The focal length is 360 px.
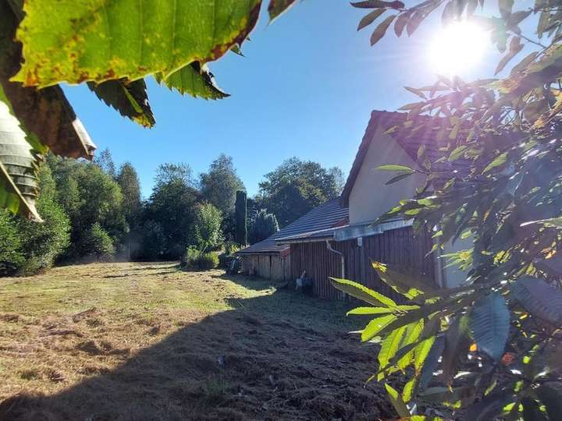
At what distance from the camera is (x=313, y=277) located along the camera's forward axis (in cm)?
1212

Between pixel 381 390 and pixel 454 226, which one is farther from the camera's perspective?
pixel 381 390

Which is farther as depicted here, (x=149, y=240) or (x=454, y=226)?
(x=149, y=240)

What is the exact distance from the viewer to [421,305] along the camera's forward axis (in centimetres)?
101

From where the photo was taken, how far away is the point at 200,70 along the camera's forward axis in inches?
11.4

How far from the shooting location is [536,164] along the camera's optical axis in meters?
1.28

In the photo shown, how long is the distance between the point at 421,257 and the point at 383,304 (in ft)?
23.2

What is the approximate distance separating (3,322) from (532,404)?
335 inches

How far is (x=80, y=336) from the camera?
557cm

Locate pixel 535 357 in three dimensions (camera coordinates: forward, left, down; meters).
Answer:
(0.96, -0.59, 0.35)

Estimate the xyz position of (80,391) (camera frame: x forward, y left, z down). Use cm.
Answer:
(361, 218, 197)

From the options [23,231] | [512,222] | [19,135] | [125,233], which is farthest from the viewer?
[125,233]

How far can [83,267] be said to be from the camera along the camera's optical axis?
2162 cm

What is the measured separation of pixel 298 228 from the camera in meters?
14.5

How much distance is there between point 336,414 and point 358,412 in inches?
8.5

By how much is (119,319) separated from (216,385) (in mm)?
3888

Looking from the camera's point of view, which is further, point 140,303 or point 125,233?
point 125,233

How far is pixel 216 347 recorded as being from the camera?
5287mm

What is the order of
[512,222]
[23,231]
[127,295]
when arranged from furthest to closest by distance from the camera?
1. [23,231]
2. [127,295]
3. [512,222]

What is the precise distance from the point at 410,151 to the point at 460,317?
23.4 ft

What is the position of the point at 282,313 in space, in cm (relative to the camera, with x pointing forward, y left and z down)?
(859, 3, 241)

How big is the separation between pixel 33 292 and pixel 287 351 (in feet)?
31.5

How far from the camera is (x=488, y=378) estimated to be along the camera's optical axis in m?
0.98
